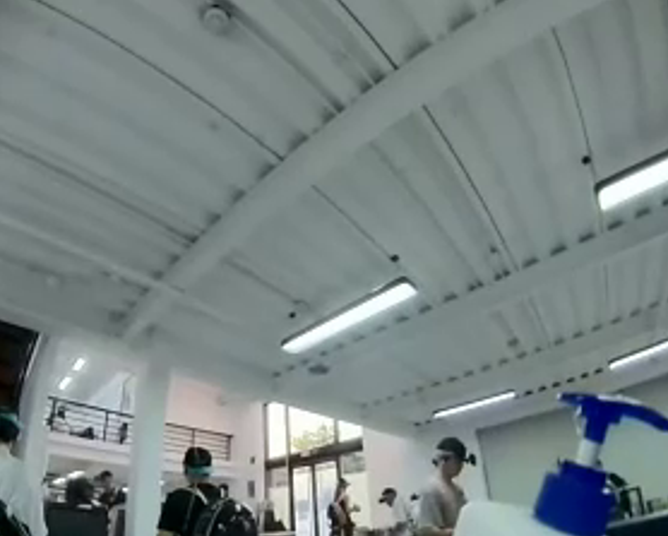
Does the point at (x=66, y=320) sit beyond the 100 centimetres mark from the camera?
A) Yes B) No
A
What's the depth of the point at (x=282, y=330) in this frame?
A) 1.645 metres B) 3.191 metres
B
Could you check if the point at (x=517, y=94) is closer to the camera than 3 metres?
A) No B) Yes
B
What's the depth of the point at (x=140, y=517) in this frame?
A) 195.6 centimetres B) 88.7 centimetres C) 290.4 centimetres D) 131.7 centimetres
A
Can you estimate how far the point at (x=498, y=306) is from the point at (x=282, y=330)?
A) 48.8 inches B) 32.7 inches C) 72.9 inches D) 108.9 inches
C
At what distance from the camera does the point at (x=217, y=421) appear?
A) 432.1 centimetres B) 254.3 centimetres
A
